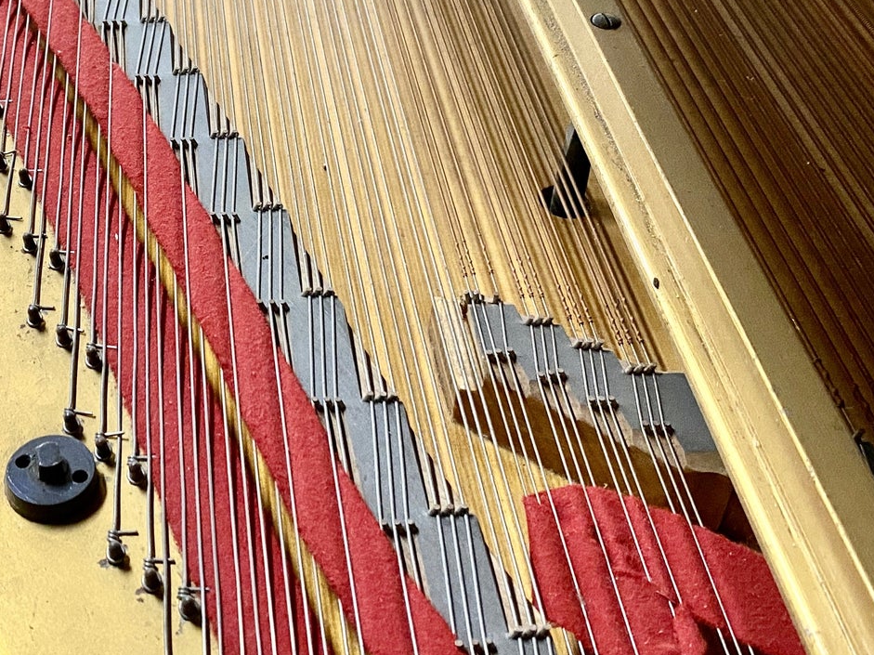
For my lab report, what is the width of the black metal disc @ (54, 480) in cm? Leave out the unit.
3.8

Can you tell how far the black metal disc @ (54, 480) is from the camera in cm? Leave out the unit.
75.6

